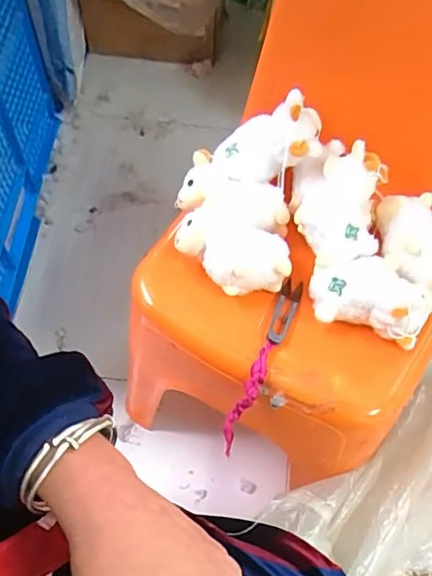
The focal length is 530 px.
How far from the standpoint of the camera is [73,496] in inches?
9.69

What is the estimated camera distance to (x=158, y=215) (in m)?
1.036

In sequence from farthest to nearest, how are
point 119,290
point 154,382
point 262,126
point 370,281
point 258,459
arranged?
point 119,290 → point 258,459 → point 154,382 → point 262,126 → point 370,281

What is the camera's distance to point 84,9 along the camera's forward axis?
1147 mm

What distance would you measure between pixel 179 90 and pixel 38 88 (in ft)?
0.994

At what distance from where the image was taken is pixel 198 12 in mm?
1121

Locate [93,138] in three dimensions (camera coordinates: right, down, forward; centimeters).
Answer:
(-25.3, -29.5, 116.7)

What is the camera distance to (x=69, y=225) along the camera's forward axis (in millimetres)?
1017

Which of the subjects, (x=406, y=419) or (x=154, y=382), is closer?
(x=406, y=419)

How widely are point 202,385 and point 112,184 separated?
0.590 metres

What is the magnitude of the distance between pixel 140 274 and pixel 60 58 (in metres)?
0.597

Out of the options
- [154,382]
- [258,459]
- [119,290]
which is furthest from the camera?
[119,290]

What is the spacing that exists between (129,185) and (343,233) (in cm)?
59.6

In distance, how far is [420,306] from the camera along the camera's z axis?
1.697 ft

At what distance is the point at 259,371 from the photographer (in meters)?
0.516

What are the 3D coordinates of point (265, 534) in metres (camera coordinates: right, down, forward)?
(0.037, 0.184, 0.366)

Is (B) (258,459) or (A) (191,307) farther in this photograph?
(B) (258,459)

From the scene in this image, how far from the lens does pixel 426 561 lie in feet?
1.660

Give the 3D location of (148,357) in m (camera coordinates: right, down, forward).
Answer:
(-0.082, 0.087, 0.630)

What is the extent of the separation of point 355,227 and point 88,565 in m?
0.430

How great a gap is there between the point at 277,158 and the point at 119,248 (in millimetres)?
477

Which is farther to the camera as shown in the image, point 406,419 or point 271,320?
point 406,419

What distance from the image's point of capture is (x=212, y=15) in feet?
3.702
